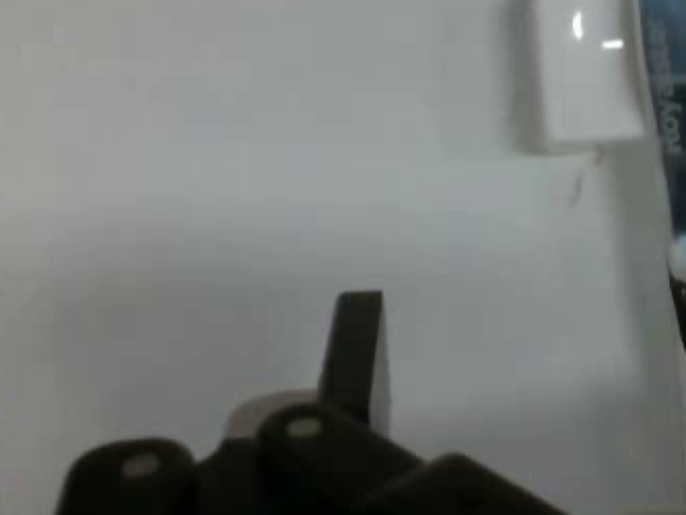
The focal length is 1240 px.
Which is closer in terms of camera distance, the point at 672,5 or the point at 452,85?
the point at 672,5

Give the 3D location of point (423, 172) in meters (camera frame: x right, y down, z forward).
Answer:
(0.016, -0.017, 0.244)

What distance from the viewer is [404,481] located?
121 mm

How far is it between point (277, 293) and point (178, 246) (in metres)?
0.023

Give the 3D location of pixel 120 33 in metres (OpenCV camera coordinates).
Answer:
(-0.046, -0.047, 0.262)

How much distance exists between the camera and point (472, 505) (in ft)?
0.372

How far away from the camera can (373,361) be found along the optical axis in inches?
6.31

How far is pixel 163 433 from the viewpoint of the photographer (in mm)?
258

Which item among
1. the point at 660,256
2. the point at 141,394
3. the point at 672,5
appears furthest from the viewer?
the point at 141,394

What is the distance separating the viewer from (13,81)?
0.880 feet

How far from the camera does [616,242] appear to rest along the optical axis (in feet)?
0.768

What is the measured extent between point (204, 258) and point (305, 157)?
2.9cm

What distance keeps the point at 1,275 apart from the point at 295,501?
153 millimetres

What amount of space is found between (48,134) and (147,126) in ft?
0.072

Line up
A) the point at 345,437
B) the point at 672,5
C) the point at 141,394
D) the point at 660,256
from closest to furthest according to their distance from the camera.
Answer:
the point at 345,437
the point at 672,5
the point at 660,256
the point at 141,394

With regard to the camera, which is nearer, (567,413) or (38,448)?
(567,413)

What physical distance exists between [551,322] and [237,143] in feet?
0.239

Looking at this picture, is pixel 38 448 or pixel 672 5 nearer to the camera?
pixel 672 5

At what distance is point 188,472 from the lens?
0.132 m

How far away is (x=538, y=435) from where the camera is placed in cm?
23.8

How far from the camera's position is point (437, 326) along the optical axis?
0.243 m

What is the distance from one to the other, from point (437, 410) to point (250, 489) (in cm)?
10.9

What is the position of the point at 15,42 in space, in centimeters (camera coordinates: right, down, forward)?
(-6.9, -4.6, 26.8)
